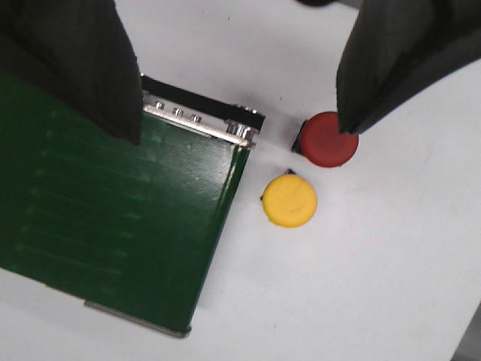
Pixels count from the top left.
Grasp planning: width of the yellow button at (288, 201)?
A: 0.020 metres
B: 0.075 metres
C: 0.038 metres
C
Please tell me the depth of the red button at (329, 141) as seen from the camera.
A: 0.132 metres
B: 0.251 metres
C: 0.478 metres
B
